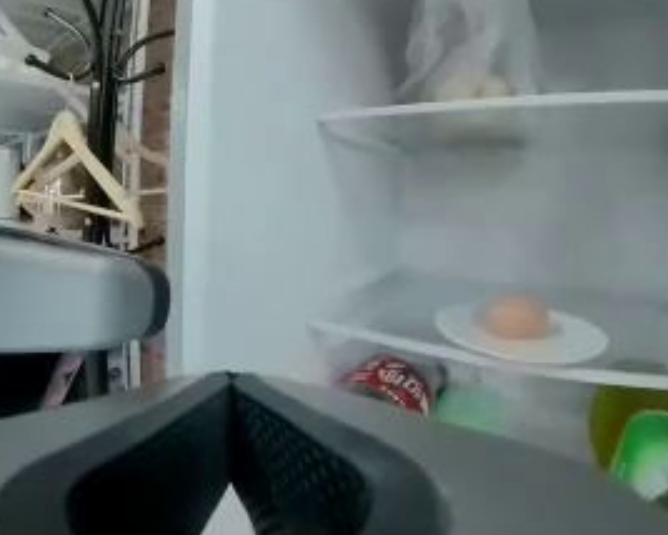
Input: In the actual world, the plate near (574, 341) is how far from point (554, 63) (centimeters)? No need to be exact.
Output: That's roughly 39 centimeters.
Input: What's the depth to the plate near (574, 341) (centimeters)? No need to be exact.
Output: Approximately 32 centimeters.
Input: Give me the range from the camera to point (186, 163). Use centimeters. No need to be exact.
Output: Maybe 23 centimeters.
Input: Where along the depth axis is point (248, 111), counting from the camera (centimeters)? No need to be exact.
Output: I'd estimate 26 centimeters.
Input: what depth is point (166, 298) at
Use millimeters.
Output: Close to 109 millimeters.
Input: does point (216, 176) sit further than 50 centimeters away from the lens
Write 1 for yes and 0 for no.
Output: 0
